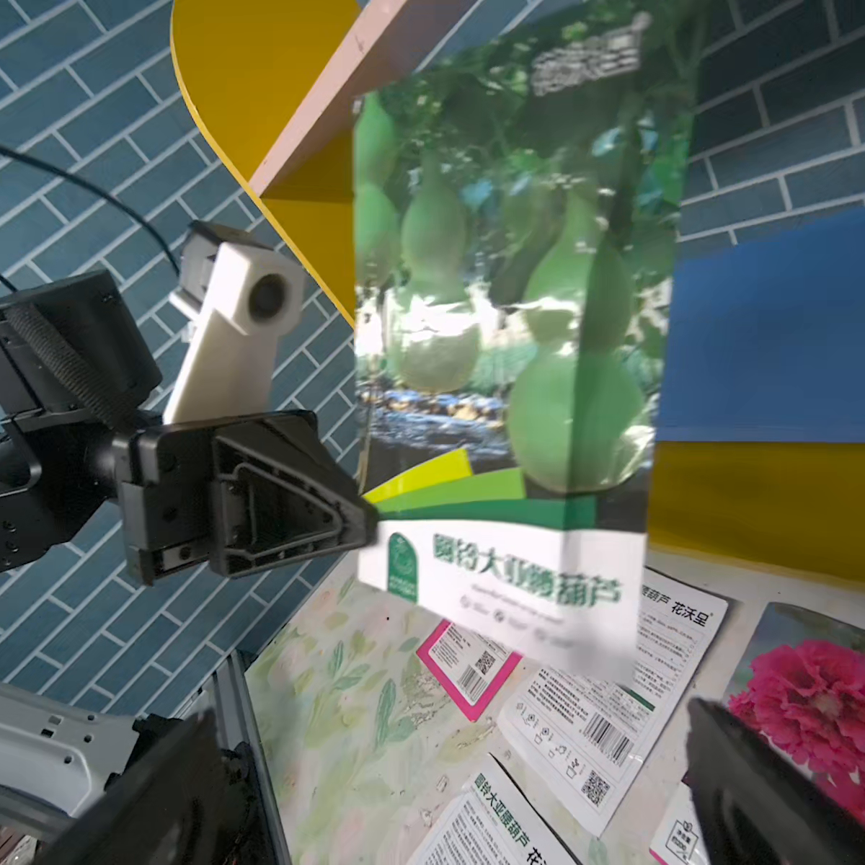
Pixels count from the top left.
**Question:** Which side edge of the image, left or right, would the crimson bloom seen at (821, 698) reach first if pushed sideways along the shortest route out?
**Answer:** right

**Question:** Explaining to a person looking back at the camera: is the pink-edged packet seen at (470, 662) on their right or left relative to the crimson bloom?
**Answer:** right

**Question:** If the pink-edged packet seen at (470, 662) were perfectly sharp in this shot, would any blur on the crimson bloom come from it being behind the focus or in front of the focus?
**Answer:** in front of the focus

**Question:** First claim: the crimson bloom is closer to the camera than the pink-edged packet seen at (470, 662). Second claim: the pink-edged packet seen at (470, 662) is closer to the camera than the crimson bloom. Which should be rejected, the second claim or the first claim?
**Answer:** the second claim

